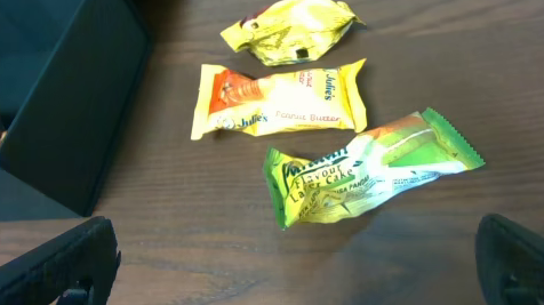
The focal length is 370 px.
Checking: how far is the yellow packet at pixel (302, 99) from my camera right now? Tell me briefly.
About 25.1 centimeters.
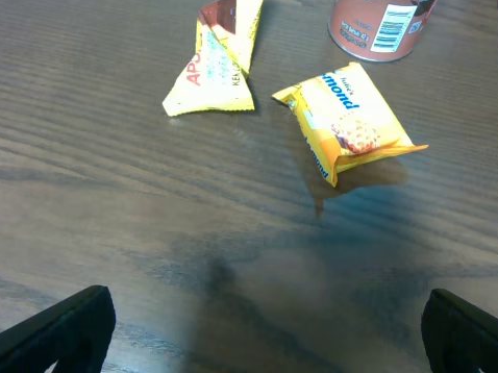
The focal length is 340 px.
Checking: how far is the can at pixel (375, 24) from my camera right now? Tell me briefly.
About 21.6 centimeters.
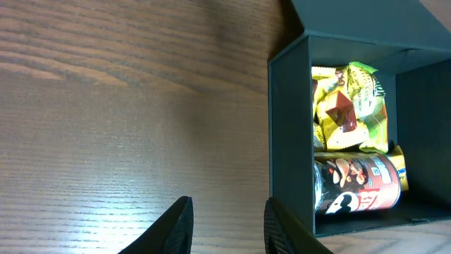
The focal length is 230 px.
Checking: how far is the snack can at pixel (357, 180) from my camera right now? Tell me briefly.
About 21.9 centimeters.
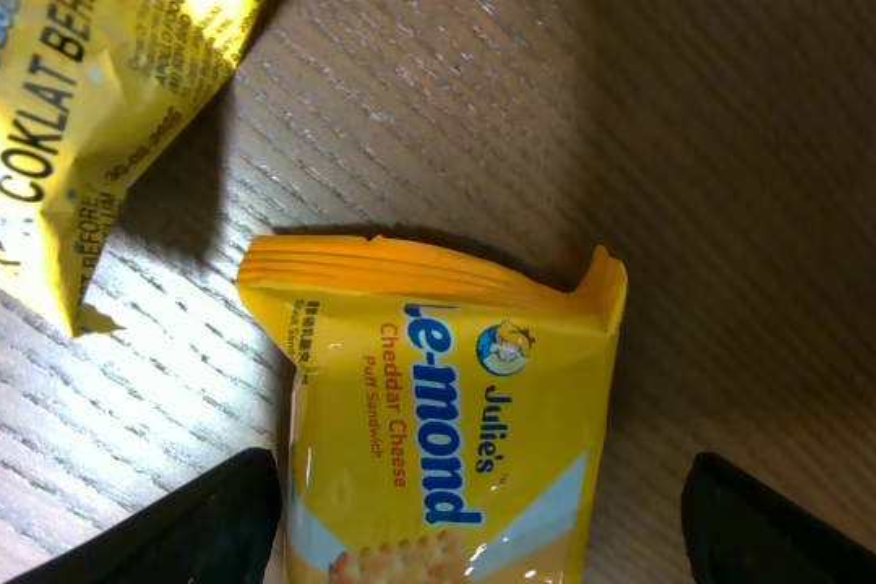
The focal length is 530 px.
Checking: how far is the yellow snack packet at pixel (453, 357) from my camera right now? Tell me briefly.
About 7.5 centimeters.
